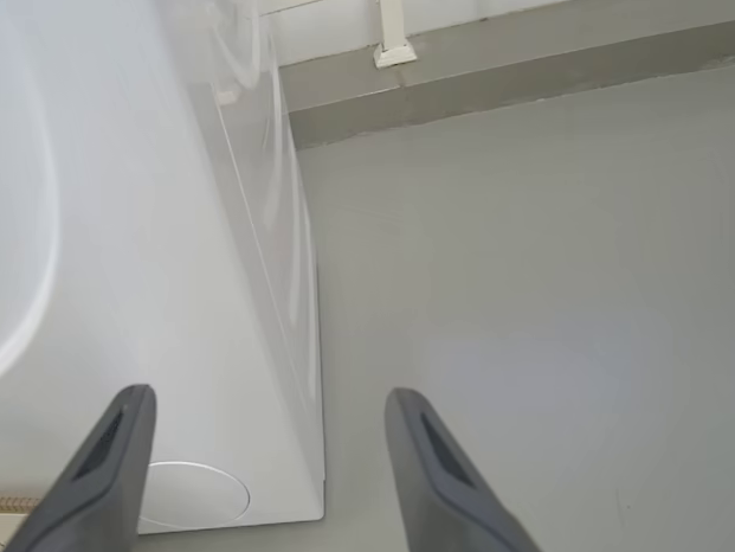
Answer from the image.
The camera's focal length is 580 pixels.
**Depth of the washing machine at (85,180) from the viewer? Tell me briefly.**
10.1 in, roughly.

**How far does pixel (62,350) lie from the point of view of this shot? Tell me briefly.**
12.7 in from the camera.

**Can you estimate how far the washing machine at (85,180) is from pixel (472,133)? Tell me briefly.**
I'd say 31.2 in.

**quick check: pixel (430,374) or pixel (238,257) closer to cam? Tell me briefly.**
It's pixel (238,257).

